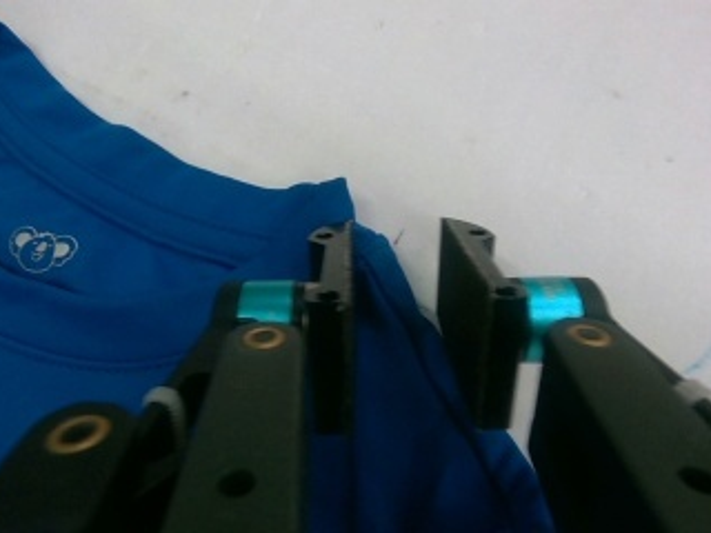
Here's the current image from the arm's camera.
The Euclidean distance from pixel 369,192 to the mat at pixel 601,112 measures 0.067 m.
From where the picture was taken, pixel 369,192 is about 0.124 m away.
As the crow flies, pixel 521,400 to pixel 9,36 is 0.170 m.
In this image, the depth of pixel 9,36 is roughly 0.140 m.
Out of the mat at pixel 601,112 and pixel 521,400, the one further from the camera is the mat at pixel 601,112.
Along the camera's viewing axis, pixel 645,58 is 0.137 m out.
